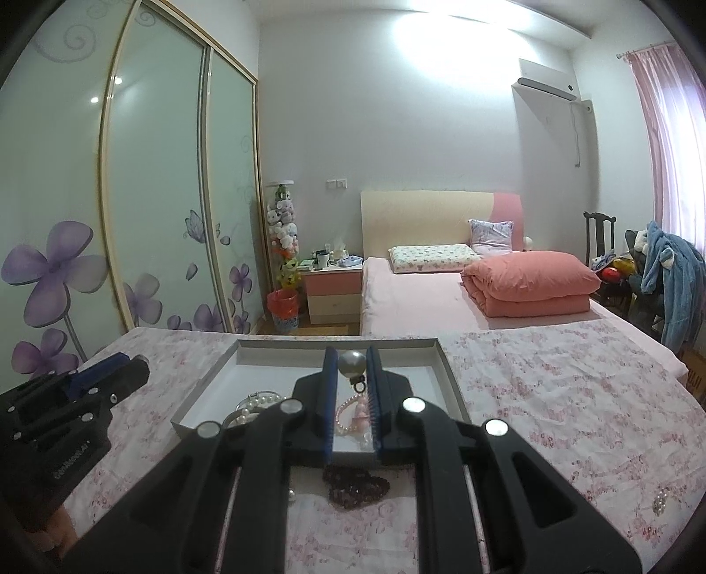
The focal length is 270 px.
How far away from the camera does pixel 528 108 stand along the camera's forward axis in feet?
5.912

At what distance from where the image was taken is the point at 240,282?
74.38 inches

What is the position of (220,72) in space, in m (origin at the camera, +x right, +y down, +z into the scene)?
(-0.936, -1.536, 1.300)

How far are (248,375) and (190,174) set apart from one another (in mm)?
1418

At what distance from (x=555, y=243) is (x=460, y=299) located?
1759 millimetres

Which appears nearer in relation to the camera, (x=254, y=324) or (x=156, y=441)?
(x=156, y=441)

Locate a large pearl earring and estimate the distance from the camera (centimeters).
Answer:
(352, 364), 12.2 centimeters

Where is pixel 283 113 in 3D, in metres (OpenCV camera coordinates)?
(-0.618, -1.566, 2.011)

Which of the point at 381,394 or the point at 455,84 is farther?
the point at 455,84

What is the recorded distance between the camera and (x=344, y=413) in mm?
301

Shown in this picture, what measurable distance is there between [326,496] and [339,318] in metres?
1.979

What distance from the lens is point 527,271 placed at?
1091 mm

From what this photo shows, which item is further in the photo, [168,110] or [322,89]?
[322,89]

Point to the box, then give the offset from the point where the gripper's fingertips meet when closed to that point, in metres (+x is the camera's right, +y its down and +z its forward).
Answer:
(448, 375), offset (0.124, 0.076, 0.194)

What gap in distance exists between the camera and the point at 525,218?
84.38 inches

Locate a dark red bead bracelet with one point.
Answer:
(354,483)

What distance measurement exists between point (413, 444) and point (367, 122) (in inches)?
96.08

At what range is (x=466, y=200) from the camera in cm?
209.8

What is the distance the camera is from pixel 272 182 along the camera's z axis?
214.7cm

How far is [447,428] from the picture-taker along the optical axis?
0.213 feet
